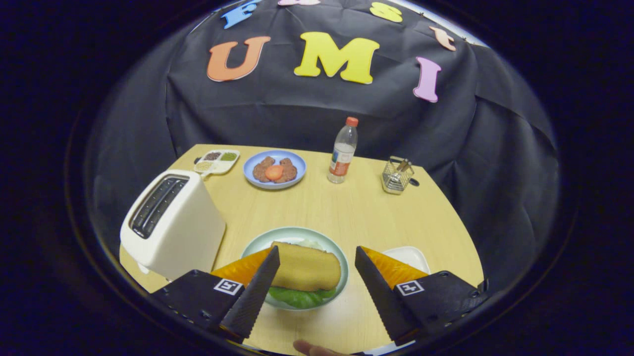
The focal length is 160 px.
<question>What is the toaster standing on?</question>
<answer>It is standing on a light wooden table.</answer>
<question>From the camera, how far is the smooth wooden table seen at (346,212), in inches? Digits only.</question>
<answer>16.3</answer>
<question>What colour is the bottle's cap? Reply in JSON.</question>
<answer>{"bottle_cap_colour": "red"}</answer>
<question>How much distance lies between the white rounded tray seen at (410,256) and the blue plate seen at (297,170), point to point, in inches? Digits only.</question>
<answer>17.4</answer>
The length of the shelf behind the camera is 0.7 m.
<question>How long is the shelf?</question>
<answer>0.7 m</answer>
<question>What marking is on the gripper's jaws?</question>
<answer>Black-and-white square tags</answer>
